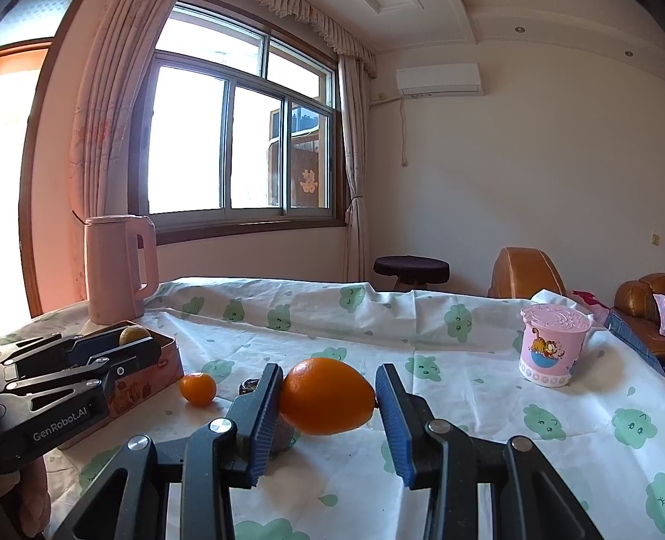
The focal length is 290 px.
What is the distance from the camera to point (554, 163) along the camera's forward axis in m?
1.730

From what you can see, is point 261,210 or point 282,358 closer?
point 282,358

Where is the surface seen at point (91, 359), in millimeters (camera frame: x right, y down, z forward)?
(-137, 46, 112)

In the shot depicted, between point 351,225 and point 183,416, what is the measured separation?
92.33 inches

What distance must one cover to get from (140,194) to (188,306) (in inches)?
37.02

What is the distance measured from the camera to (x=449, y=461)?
56mm

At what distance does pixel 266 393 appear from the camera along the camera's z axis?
9.3 cm

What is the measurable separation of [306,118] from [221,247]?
138.5 centimetres

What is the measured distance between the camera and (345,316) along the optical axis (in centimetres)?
44.6

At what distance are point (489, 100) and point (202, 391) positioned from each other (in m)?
2.803

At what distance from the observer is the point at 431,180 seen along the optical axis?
2.375 meters

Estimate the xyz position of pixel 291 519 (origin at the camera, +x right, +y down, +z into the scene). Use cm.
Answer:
(-2.7, 16.3, 13.3)

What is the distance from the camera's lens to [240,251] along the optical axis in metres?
1.628

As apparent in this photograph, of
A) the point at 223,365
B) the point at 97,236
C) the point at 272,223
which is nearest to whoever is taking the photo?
the point at 223,365

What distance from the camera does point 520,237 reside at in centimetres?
202.0

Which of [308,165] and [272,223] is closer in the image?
[272,223]

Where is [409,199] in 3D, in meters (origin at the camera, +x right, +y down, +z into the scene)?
(0.705, -0.652, 2.506)

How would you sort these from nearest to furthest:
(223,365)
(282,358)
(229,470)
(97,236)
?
(229,470) → (223,365) → (282,358) → (97,236)

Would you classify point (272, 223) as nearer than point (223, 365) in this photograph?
No

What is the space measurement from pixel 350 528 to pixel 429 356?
27.2 cm

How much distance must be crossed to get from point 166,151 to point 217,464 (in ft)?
5.234

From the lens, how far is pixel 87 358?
133mm

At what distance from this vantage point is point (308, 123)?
2185mm
